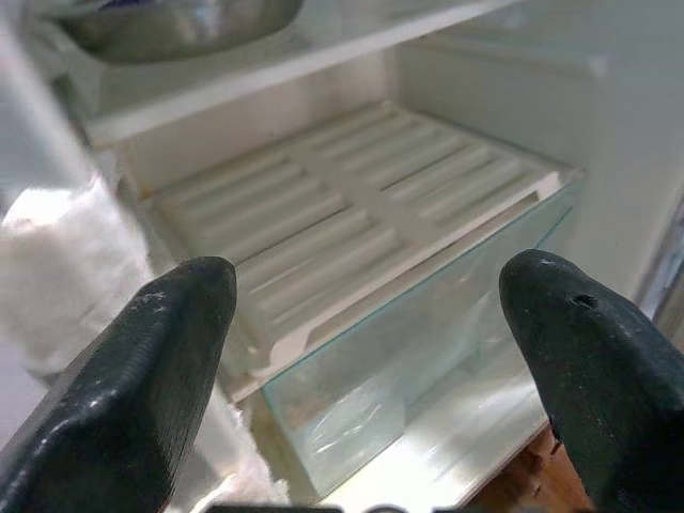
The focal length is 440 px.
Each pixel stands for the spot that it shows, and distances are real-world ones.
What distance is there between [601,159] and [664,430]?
1.328 ft

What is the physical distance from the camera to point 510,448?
44.6 centimetres

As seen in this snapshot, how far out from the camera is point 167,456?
2.70 inches

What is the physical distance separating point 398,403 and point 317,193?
22.1 cm

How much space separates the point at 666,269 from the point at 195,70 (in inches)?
16.91

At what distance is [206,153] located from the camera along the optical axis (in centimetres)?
47.7

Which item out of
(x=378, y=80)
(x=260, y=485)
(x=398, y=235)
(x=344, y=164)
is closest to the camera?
(x=260, y=485)

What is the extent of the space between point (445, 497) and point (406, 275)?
241 millimetres

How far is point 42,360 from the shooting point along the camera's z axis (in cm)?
9.2

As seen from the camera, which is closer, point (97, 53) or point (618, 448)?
point (618, 448)

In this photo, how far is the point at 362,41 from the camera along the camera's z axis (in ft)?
0.735

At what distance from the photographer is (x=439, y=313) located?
39.0 centimetres

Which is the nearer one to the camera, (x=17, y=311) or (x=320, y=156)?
(x=17, y=311)

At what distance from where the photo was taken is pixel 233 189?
0.417 m

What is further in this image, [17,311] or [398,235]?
[398,235]

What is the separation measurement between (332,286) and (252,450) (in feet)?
0.459

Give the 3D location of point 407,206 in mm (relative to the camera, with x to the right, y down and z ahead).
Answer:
(52, -41, 368)

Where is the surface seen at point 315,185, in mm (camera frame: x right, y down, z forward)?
(-28, -65, 403)

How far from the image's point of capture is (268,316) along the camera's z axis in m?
0.296

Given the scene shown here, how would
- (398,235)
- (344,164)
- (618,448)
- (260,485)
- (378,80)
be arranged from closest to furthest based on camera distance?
1. (618,448)
2. (260,485)
3. (398,235)
4. (344,164)
5. (378,80)

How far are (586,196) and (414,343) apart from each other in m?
0.223

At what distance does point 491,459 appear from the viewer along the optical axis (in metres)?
0.440

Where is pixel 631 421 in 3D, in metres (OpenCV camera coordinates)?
(0.040, 0.024, 0.062)
